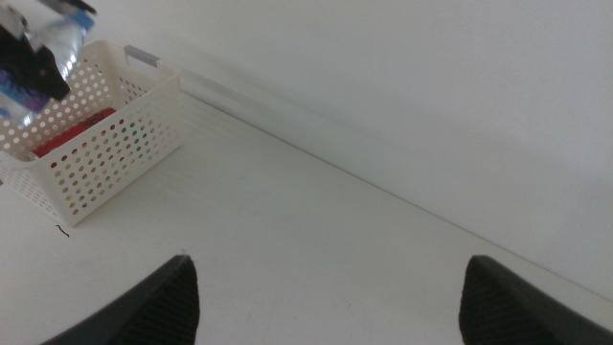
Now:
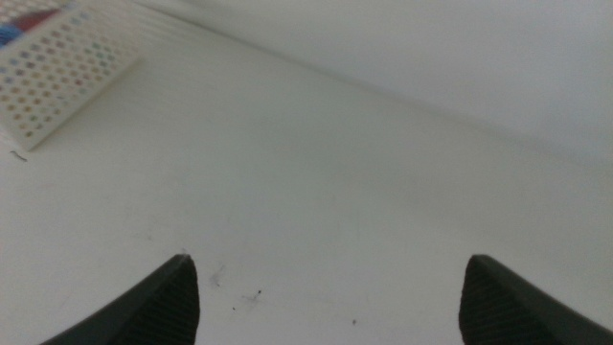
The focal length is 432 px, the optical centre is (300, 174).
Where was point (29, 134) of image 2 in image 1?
[75, 212]
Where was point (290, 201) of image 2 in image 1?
[307, 300]
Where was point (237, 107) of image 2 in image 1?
[263, 200]
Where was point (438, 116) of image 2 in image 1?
[448, 226]
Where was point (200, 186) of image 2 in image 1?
[225, 276]
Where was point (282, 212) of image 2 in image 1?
[298, 310]
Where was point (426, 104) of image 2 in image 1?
[438, 214]
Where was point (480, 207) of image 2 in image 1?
hidden
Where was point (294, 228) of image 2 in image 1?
[309, 328]
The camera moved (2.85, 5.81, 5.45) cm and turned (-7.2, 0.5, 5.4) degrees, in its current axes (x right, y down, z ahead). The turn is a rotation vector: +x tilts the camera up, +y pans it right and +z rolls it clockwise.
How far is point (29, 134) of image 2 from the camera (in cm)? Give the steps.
In image 1: (75, 212)
Lens distortion: small
Without the rotation = (75, 212) rotated by (7.2, -0.5, -5.4) degrees = (74, 179)
Disparity in x = 74 - 29 = 45 px
Pixels from centre = 74 - 300 = -226 px
Depth = (focal length * move right - pixels from centre * move ahead) / disparity = (432 * 2.85 - (-226) * 5.45) / 45 = (1231.2 - (-1231.7)) / 45 = 2462.9 / 45 = 54.7 cm
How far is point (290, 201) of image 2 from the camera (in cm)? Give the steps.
In image 1: (307, 300)
Lens distortion: small
Without the rotation = (307, 300) rotated by (7.2, -0.5, -5.4) degrees = (312, 242)
Disparity in y = 242 - 201 = 41 px
Pixels from centre = 242 - 174 = 68 px
Depth = (focal length * move down - pixels from centre * move ahead) / disparity = (432 * 5.81 - 68 * 5.45) / 41 = (2509.92 - 370.6) / 41 = 2139.32 / 41 = 52.2 cm
